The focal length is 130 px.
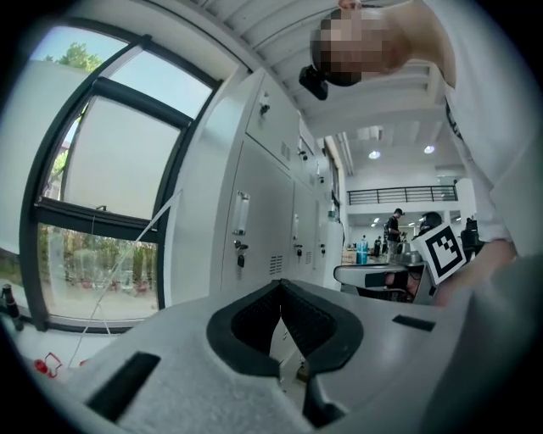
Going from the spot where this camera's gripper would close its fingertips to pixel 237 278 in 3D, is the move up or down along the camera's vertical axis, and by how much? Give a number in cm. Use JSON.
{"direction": "down", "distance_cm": 9.9}

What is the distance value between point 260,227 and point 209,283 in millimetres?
194

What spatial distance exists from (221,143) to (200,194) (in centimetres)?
16.1

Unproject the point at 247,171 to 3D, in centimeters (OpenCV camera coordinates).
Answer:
(-7.2, -12.2, 32.8)

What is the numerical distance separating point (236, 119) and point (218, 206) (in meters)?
0.268

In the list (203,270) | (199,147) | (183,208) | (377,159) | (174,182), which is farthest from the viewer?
(377,159)

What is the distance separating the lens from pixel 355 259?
3.884 meters

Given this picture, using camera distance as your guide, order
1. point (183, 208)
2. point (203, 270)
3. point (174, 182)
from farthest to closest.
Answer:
1. point (174, 182)
2. point (183, 208)
3. point (203, 270)

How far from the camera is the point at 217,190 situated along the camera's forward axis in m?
0.274

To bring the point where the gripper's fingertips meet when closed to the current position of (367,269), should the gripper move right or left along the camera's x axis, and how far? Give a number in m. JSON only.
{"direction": "right", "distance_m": 0.117}

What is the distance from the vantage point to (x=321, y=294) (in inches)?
3.31

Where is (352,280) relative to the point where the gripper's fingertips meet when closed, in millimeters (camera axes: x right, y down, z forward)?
(101, 36, 42)

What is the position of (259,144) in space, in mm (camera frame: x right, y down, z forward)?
(-46, -224, 363)

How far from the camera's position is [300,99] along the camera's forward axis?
1.344 m

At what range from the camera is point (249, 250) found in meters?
0.330

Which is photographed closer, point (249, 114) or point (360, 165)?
point (249, 114)

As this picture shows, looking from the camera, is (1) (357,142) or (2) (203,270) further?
(1) (357,142)

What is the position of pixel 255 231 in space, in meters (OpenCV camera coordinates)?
(-0.051, 0.041, 0.350)

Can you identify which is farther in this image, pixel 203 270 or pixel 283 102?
pixel 283 102

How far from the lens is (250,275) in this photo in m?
0.329

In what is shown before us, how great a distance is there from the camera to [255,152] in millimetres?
352

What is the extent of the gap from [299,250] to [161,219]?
2.644 ft

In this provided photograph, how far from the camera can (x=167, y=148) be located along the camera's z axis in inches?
27.47

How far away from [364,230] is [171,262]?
23.056 ft

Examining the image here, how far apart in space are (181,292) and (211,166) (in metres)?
0.436

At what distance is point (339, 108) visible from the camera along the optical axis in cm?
132.6

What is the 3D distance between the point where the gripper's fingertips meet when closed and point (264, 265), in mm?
282
